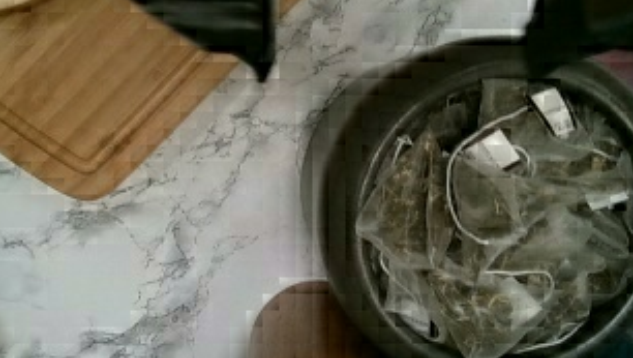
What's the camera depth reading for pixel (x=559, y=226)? 27.7 centimeters
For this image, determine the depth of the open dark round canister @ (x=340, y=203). 27.8 centimeters
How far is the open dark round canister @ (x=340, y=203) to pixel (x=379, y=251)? 2.7 centimeters
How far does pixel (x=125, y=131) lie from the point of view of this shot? 38.3 centimeters
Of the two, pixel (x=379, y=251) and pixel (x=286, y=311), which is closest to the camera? pixel (x=379, y=251)
